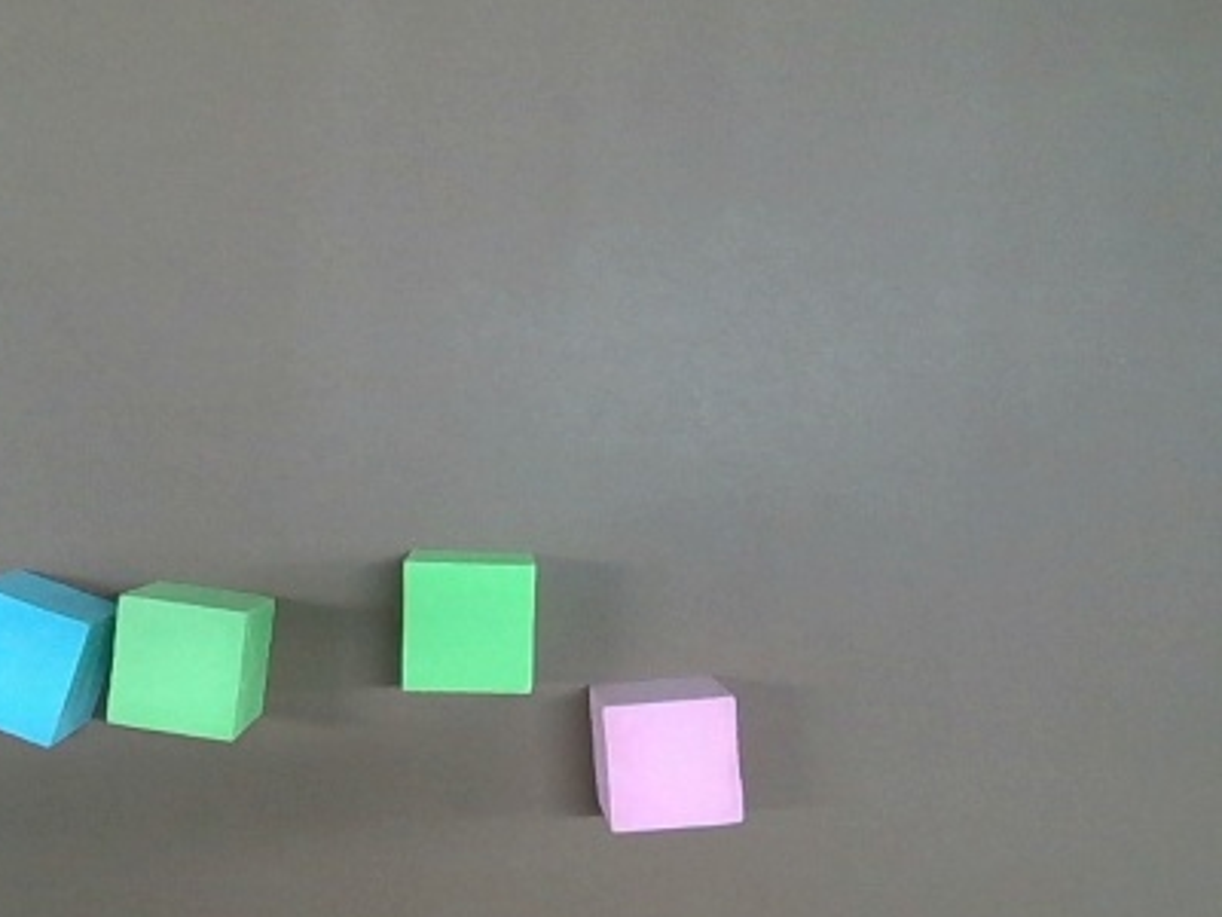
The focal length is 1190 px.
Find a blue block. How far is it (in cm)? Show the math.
Position in the image: (25, 664)
Edge pixels: (5, 733), (55, 582)
Size in the image = √((55 - 5)² + (733 - 582)²) = 159 px
True size ≈ 7.5 cm
Distance from the camera = focal length · true size / size in the image = 1190 · 7.5 / 159 = 56.1 cm
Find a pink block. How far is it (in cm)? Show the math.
Position in the image: (664, 735)
Edge pixels: (598, 760), (738, 748)
Size in the image = √((738 - 598)² + (760 - 748)²) = 141 px
True size ≈ 6.5 cm
Distance from the camera = focal length · true size / size in the image = 1190 · 6.5 / 141 = 54.9 cm
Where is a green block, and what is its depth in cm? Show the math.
Position in the image: (190, 643)
Edge pixels: (181, 735), (198, 589)
Size in the image = √((198 - 181)² + (735 - 589)²) = 147 px
True size ≈ 6.7 cm
Distance from the camera = focal length · true size / size in the image = 1190 · 6.7 / 147 = 54.2 cm
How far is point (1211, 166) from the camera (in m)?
0.578
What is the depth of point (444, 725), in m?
0.604
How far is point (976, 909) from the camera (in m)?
0.612
